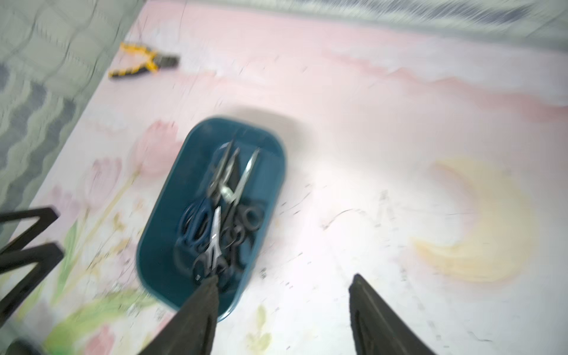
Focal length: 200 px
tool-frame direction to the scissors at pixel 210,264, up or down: down
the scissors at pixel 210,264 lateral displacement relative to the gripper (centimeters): left 11
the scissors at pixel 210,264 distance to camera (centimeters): 31
